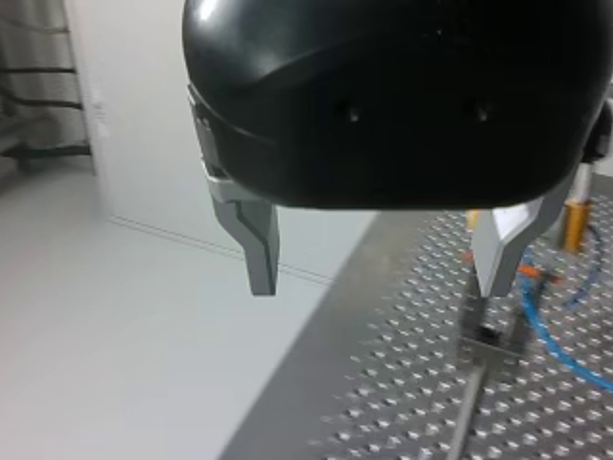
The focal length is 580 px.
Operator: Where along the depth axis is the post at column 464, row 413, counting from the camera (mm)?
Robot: Maybe 295mm.
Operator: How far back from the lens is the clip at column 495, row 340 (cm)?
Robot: Depth: 26.5cm.
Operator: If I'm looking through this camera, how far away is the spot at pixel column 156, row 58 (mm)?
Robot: I'd say 1469mm.
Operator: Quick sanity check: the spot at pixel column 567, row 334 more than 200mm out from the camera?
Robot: Yes.
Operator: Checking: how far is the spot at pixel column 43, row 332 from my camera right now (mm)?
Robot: I'd say 1426mm.
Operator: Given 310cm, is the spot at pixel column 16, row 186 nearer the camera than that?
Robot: Yes.
